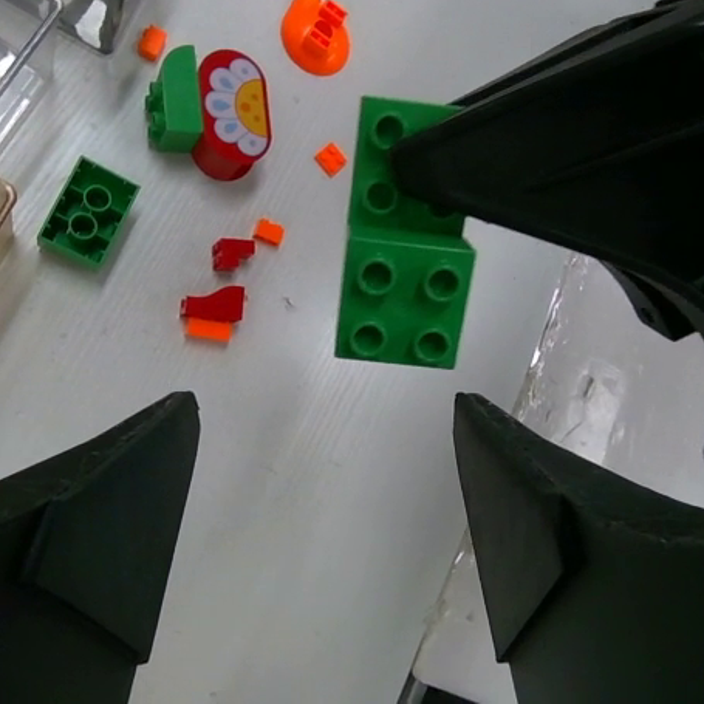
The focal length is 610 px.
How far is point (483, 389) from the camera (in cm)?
42.2
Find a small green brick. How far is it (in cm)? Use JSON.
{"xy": [407, 279], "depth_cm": 14.4}
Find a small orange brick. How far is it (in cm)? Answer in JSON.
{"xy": [328, 158], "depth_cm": 38.2}
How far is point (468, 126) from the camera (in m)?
0.142
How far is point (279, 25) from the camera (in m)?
0.375
